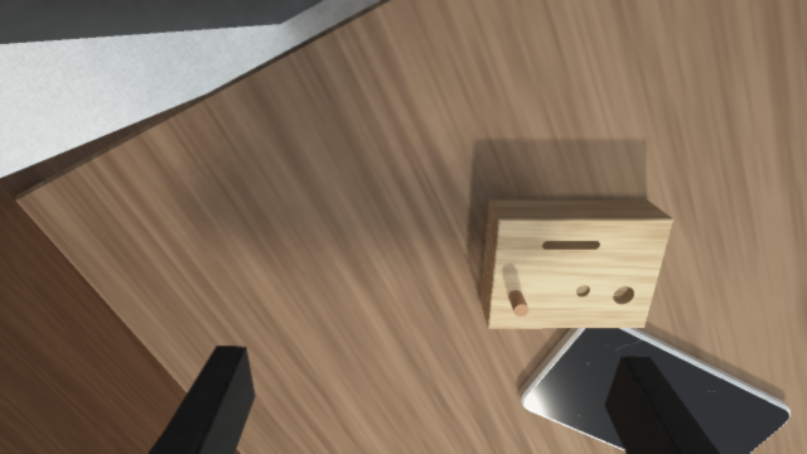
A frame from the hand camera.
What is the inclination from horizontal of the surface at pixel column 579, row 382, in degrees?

0 degrees

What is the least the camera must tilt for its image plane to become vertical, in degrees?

65 degrees

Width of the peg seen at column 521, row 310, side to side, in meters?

0.007 m

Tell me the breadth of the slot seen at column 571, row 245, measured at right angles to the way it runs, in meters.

0.005 m

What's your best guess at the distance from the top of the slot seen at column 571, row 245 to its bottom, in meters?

0.009 m

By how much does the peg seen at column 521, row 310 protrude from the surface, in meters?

0.012 m

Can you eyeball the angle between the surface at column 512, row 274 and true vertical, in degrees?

90 degrees

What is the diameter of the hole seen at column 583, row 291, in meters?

0.007 m

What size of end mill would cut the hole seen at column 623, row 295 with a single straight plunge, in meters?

0.010 m

